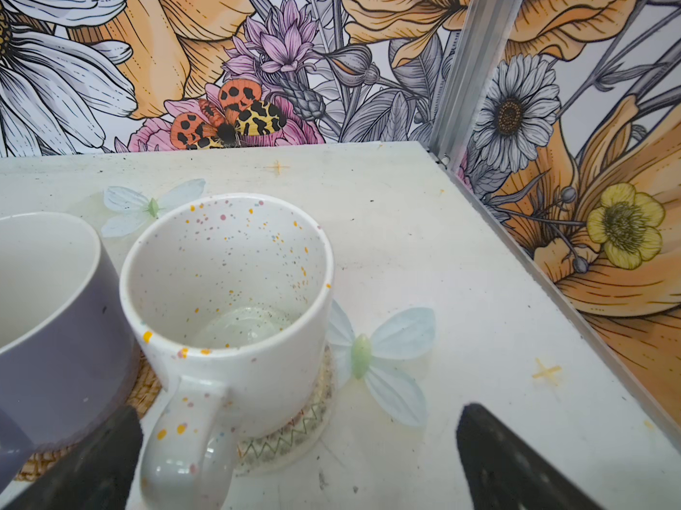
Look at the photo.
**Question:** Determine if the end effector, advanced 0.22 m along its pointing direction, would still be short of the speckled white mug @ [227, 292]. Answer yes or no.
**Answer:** No.

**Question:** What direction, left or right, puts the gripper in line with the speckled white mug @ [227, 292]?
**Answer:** Left.

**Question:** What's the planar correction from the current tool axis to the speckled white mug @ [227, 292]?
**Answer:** Left 0.048 m / down 0.037 m.

